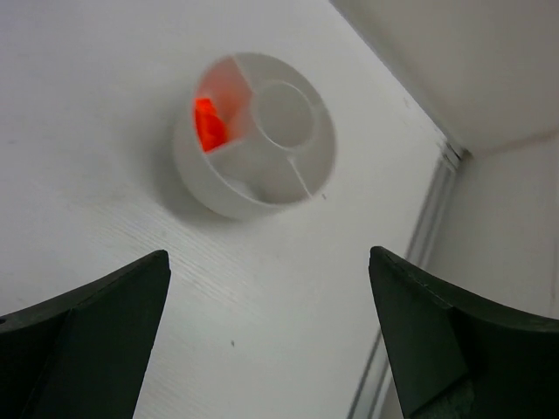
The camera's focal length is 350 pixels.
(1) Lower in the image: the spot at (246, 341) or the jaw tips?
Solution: The spot at (246, 341).
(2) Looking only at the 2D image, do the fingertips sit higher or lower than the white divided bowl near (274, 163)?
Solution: Lower.
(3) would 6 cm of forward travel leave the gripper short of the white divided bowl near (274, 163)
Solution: Yes.
